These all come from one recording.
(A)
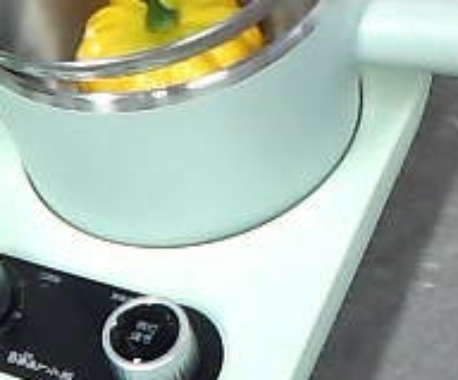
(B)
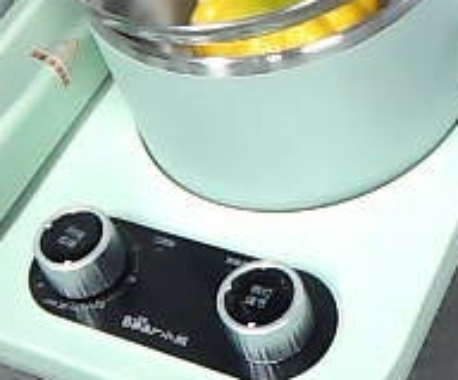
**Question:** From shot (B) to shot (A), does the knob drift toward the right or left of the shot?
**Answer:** left

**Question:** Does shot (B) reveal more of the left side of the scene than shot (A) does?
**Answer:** yes

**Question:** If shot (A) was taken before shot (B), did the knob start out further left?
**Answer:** yes

